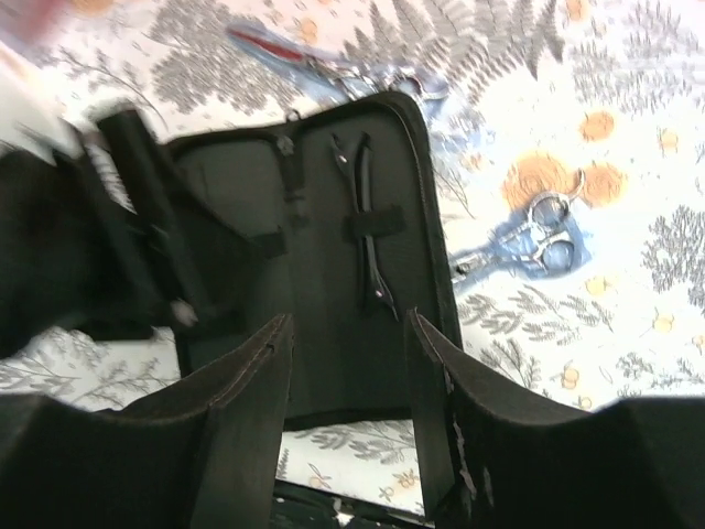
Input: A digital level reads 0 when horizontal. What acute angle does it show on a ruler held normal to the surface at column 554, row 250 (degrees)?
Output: 89°
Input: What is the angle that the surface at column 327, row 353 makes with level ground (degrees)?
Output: 1°
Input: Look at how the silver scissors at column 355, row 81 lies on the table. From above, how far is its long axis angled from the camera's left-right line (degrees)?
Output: 19°
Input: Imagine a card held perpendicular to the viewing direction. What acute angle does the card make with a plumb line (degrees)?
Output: 82°
